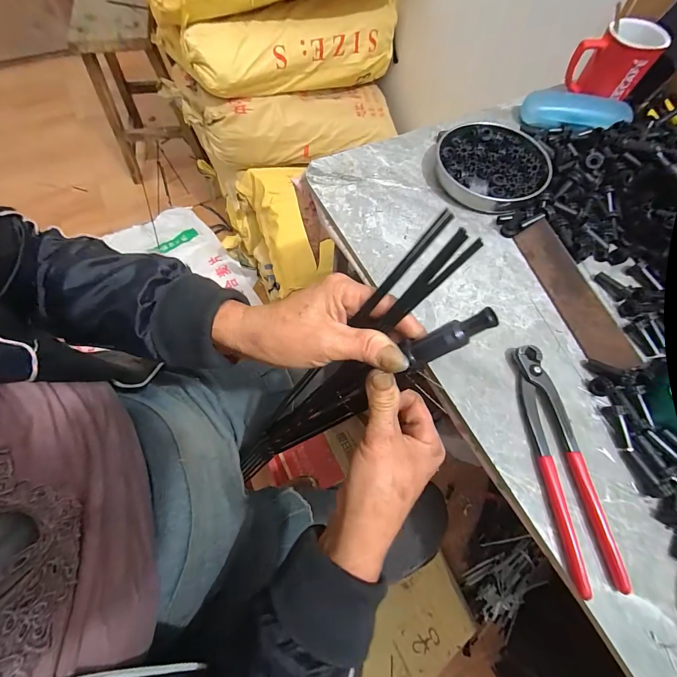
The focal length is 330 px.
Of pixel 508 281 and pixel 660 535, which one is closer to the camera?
pixel 660 535

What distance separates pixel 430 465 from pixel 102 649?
0.209 metres

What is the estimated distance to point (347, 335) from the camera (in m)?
0.229

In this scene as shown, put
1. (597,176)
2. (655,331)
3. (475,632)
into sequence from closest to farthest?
1. (655,331)
2. (597,176)
3. (475,632)

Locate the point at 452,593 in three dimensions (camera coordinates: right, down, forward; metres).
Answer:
(0.303, 0.675, 0.866)

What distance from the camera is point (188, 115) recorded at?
0.945 meters

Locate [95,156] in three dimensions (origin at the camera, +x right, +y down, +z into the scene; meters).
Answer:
(-1.454, -1.086, 1.955)

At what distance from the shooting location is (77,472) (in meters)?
0.196

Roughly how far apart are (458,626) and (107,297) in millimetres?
1091

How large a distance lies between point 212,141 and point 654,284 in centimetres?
111.6

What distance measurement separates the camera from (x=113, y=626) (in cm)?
17.8

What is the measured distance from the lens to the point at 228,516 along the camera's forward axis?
1.135 feet

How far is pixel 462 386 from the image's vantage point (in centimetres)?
31.7

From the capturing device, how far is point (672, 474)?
0.920 ft

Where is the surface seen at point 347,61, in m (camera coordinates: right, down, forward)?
(0.028, -0.825, 0.976)

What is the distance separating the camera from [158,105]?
1739mm

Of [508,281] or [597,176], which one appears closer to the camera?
[508,281]

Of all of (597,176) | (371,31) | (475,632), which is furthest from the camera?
(371,31)

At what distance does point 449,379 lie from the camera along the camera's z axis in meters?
0.319

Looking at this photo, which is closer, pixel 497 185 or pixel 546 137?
pixel 497 185

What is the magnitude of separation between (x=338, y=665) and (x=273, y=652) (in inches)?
1.53

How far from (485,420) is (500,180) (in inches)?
12.59

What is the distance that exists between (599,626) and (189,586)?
0.328m
